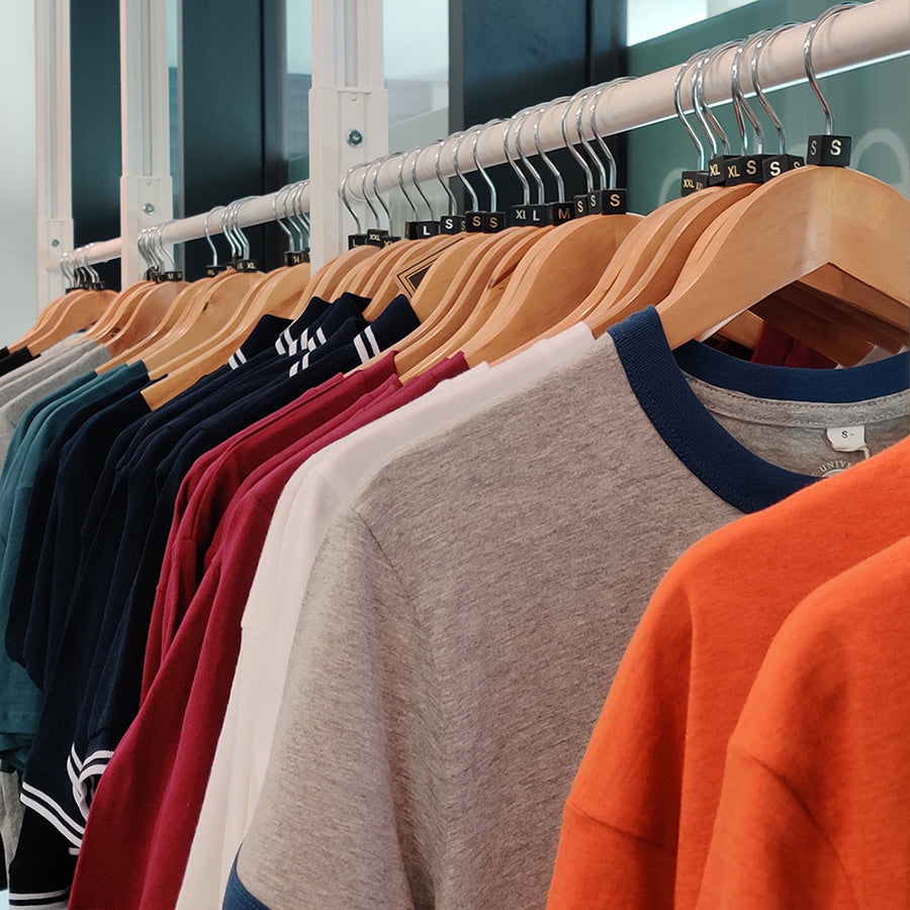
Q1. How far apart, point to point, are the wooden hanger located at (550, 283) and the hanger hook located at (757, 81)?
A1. 17.3 cm

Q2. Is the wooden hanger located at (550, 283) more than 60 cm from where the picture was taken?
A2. Yes

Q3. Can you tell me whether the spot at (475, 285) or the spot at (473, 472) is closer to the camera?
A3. The spot at (473, 472)

